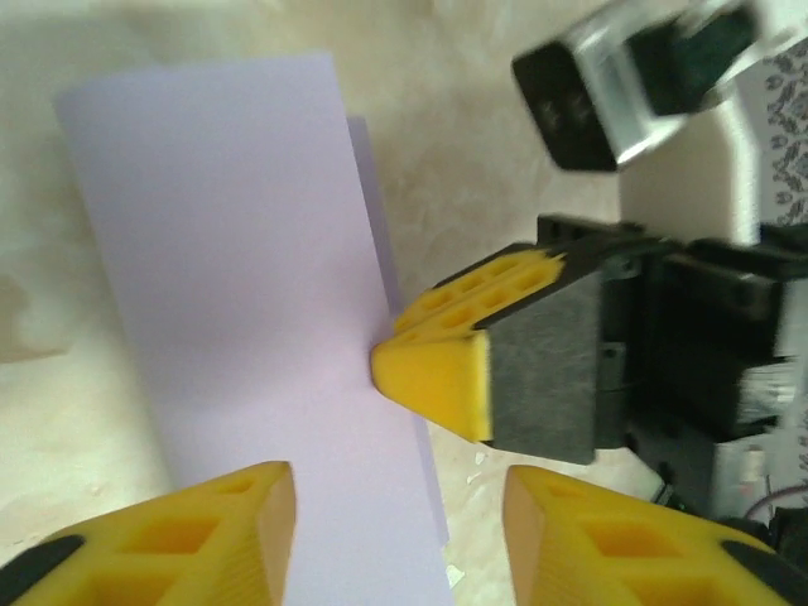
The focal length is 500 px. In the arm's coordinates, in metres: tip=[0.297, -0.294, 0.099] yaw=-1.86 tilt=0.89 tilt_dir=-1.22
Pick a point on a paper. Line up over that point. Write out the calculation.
Paper: at (217, 169)
Going straight down, the gripper lands at: (239, 432)
Offset right in the picture ≈ -0.010 m
Offset up in the picture ≈ 0.070 m
Picture right, in the arm's axes = (cos(yaw), sin(yaw)) = (cos(-1.86), sin(-1.86)) = (-0.285, -0.958)
Picture up, in the arm's axes = (-sin(yaw), cos(yaw)) = (0.958, -0.285)
Move = offset right * picture right + offset up * picture up = -0.010 * (-0.285, -0.958) + 0.070 * (0.958, -0.285) = (0.070, -0.010) m
New position = tip + move = (0.297, -0.294) + (0.070, -0.010) = (0.367, -0.304) m
Length of the move = sqrt(0.070^2 + (-0.010)^2) = 0.071 m
Lined up to begin with (within 0.02 m)? 0.071 >= 0.02, so no
